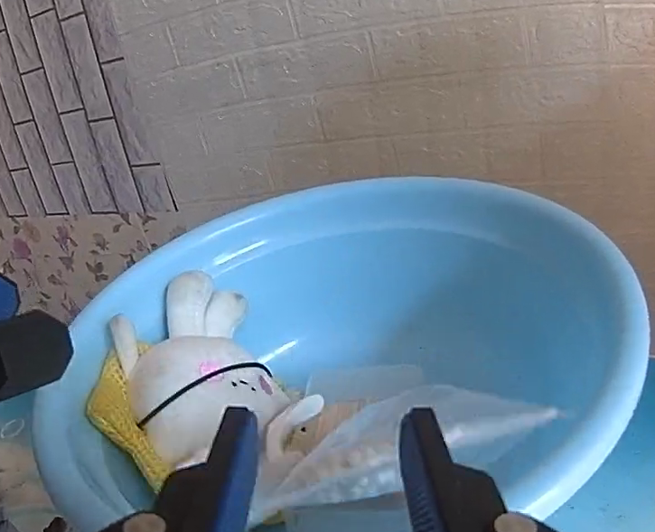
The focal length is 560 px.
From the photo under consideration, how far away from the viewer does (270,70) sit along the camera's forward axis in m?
0.728

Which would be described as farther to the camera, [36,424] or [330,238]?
[330,238]

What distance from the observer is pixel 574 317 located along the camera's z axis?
0.707ft

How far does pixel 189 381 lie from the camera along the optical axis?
232 mm

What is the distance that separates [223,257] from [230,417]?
207 millimetres

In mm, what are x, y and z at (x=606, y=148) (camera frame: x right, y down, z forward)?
(351, -149, 625)

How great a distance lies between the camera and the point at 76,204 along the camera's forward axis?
39.93 inches

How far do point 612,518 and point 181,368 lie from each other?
0.660 ft

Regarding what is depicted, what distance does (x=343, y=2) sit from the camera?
64.2 centimetres

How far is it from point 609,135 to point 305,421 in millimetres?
579

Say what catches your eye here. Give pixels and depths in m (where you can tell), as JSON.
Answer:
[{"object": "white plush rabbit", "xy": [191, 391], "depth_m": 0.228}, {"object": "yellow knitted cloth", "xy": [115, 414], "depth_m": 0.215}, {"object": "clear plastic bag", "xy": [480, 424]}]

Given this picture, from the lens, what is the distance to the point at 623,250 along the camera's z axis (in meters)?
0.688

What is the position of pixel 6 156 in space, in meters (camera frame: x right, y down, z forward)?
(-0.677, -0.234, 1.017)

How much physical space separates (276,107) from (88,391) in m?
0.602

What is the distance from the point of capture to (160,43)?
760mm

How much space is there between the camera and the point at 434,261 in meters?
0.307

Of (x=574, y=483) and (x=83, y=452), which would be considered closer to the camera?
(x=574, y=483)
